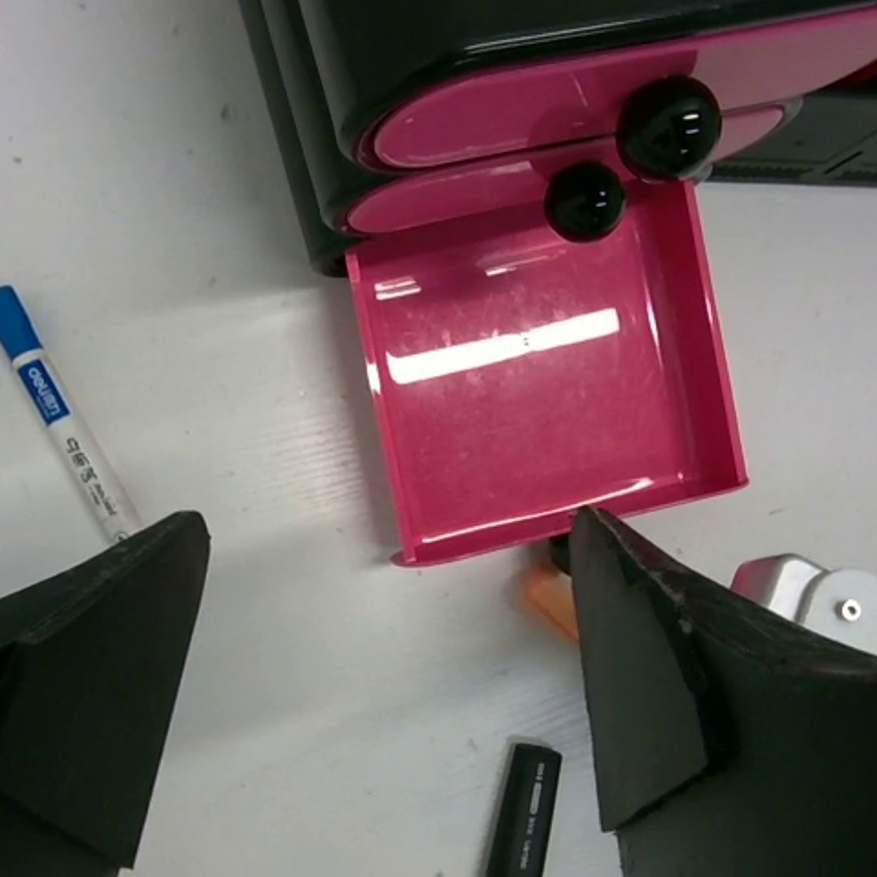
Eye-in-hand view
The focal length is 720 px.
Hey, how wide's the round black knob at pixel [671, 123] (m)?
The round black knob at pixel [671, 123] measures 0.029 meters across.
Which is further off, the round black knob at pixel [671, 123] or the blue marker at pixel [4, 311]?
Depth comparison of the round black knob at pixel [671, 123] and the blue marker at pixel [4, 311]: the farther is the blue marker.
